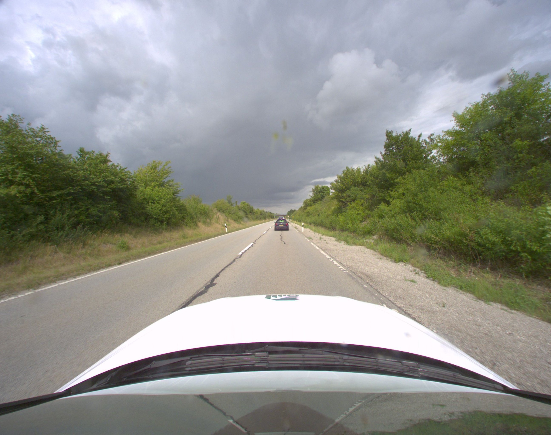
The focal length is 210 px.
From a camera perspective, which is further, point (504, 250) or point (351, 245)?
point (351, 245)

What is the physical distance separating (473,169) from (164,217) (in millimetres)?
20831

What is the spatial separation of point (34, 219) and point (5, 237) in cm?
164

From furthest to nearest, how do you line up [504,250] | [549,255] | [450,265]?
[450,265] → [504,250] → [549,255]

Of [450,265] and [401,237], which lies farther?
[401,237]

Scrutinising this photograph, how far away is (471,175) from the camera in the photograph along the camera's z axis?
1065cm

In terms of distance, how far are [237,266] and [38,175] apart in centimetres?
964

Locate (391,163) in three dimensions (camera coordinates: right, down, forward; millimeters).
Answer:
(8219, -3849, 15088)

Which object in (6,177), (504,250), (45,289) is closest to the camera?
(45,289)

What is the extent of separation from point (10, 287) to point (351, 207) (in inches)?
799

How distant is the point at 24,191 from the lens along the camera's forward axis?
787cm

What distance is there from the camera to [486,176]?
32.0 feet

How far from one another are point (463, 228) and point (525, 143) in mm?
6418

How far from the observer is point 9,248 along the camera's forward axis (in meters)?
7.26

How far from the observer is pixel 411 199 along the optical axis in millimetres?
10773

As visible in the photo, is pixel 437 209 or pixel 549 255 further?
pixel 437 209

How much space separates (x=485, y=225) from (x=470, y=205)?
9.40 feet

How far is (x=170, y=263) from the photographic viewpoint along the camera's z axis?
285 inches

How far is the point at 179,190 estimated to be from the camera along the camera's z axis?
2160cm

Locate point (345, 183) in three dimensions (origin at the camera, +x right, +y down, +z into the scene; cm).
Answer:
(750, -367, 2350)

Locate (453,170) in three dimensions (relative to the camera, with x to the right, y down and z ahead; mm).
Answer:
(9697, -2501, 11478)

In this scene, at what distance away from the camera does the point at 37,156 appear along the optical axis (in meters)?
8.54

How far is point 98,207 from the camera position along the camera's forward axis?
11221 millimetres
